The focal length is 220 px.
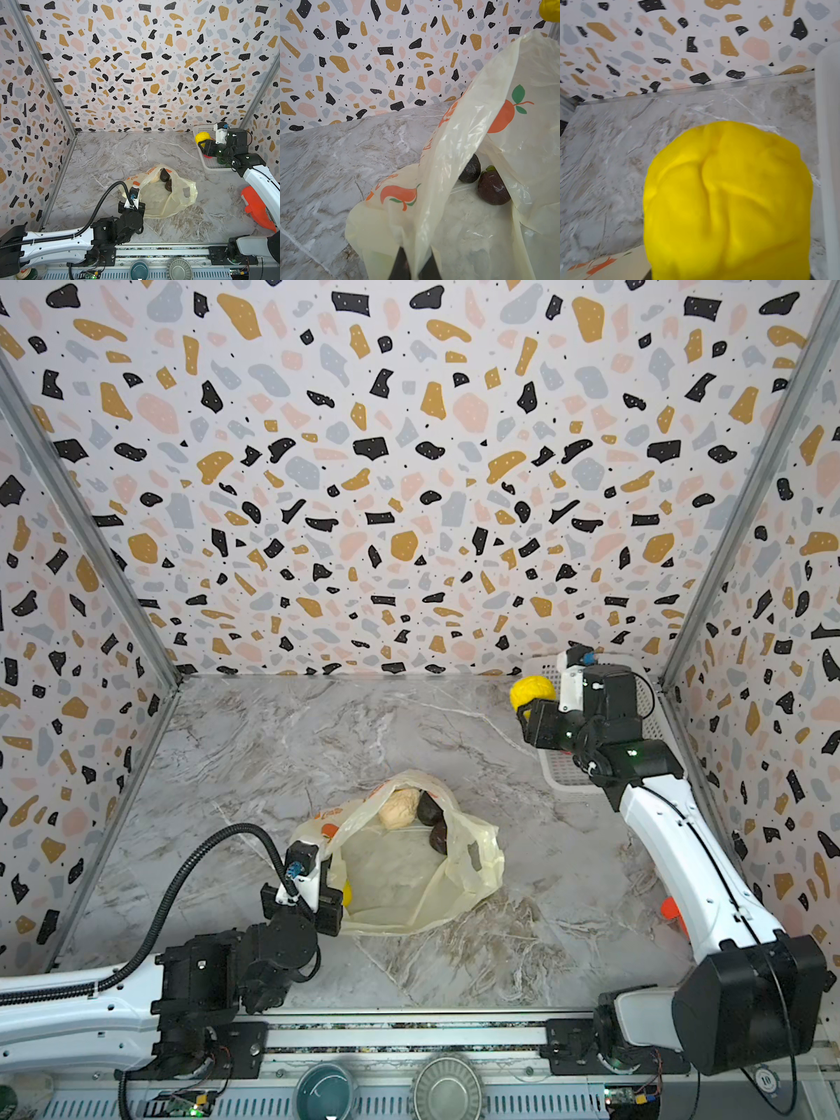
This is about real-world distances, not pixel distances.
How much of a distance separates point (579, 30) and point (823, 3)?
0.53 meters

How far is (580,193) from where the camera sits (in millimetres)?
598

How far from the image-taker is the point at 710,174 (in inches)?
2.88

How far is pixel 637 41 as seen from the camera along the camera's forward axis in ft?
1.77

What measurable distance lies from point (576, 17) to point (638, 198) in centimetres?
39.4

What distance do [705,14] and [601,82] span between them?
0.42 metres

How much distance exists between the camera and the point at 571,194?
614 mm

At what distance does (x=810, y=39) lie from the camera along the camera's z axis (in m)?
0.41

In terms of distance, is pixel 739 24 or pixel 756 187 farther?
pixel 739 24

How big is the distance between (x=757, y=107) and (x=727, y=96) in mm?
86

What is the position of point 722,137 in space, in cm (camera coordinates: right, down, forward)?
(0.9, -0.1, 8.0)

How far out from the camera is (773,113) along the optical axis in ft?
1.42

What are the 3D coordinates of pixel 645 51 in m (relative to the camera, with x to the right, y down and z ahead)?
(-0.128, -0.199, 0.560)

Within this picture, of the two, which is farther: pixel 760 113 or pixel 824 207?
pixel 760 113

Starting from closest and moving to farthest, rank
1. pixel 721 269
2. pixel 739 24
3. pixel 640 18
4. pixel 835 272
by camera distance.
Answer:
pixel 721 269 → pixel 835 272 → pixel 739 24 → pixel 640 18

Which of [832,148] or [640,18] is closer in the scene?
[832,148]

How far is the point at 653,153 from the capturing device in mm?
544

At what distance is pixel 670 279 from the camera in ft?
0.22

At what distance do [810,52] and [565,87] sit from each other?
0.75 metres

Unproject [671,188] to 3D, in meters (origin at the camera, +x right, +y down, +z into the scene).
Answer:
(-0.009, 0.015, 0.075)

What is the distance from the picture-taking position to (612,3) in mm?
472

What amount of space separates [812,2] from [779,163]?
1.295ft

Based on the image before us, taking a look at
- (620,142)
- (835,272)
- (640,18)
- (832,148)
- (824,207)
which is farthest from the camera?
(620,142)
